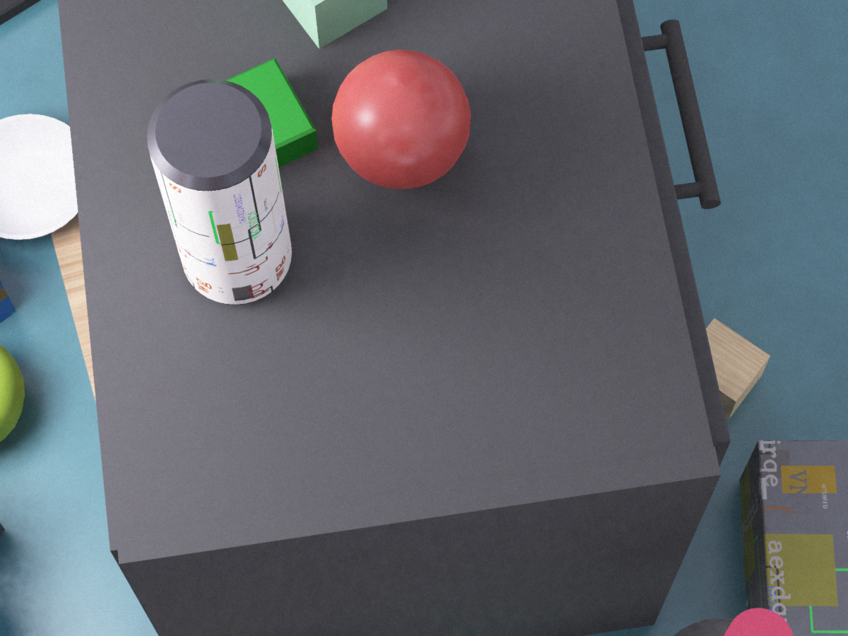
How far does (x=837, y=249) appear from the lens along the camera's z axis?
4.223ft

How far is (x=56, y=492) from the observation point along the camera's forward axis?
48.33 inches

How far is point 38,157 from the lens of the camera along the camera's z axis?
4.294ft

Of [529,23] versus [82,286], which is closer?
[529,23]

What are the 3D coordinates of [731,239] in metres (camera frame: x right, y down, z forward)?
(0.201, -0.051, 1.290)

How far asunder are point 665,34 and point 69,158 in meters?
0.427

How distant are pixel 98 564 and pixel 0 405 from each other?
0.376ft

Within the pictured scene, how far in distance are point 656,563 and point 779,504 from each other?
0.398ft

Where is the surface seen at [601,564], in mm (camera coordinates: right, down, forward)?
(93, 130, 1038)

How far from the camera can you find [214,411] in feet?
3.049

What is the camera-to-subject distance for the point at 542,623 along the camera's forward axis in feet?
3.757

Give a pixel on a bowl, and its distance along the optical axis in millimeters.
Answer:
(35, 177), 1304 millimeters

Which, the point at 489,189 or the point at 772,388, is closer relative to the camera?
the point at 489,189

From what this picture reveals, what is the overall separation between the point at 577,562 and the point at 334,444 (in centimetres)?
17.3

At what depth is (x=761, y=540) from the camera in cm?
114.4

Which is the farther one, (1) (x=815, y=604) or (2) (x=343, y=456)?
(1) (x=815, y=604)

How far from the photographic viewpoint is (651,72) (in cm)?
133.7

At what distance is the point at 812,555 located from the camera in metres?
1.129

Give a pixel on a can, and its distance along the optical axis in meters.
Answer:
[222, 189], 0.830 meters
